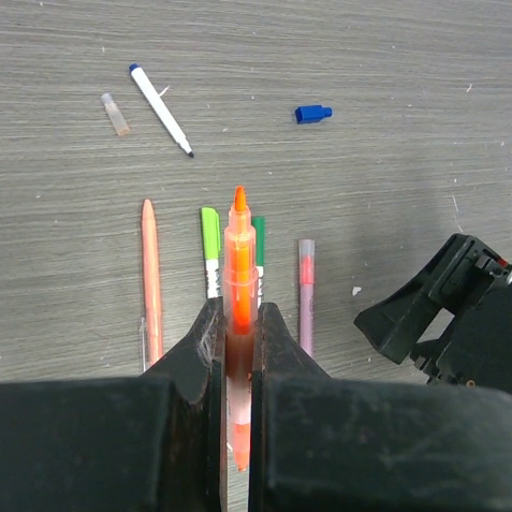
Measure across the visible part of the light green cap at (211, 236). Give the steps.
Actual span: about 4.2 cm
Edge pixels: (209, 207), (213, 259)
Span in pixels = sqrt((213 - 209)^2 + (259 - 207)^2) = 52 px
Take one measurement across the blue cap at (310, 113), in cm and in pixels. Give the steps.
Actual span: about 3.5 cm
Edge pixels: (295, 115), (332, 112)
Span in pixels = sqrt((332 - 295)^2 + (115 - 112)^2) = 37 px
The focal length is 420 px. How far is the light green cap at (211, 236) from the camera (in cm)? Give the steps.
Distance = focal length * actual span / span in pixels = 420 * 4.2 / 52 = 33.9 cm
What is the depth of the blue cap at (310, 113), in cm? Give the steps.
Distance = focal length * actual span / span in pixels = 420 * 3.5 / 37 = 39.7 cm
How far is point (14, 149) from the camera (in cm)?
30.7
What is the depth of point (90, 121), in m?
0.327
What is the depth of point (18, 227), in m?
0.302
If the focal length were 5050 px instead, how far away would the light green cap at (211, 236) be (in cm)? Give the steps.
Distance = focal length * actual span / span in pixels = 5050 * 4.2 / 52 = 407.9 cm
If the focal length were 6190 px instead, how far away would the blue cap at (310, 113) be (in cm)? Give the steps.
Distance = focal length * actual span / span in pixels = 6190 * 3.5 / 37 = 585.5 cm
